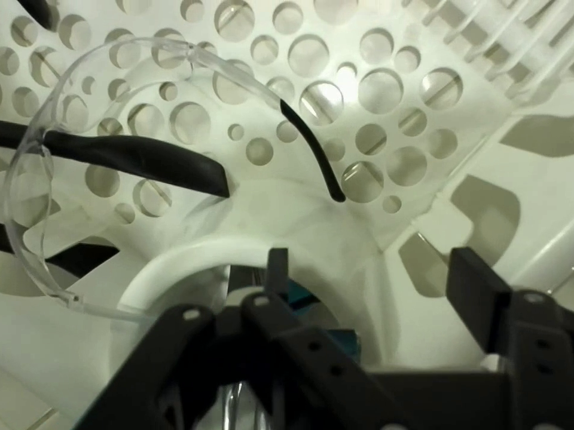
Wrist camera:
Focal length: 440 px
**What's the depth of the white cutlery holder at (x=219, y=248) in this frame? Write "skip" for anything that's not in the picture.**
17.5 centimetres

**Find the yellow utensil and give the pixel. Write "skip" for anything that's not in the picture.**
skip

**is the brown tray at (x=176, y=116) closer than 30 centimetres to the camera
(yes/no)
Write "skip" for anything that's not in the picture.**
skip

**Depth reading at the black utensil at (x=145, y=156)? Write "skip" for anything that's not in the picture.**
22.5 centimetres

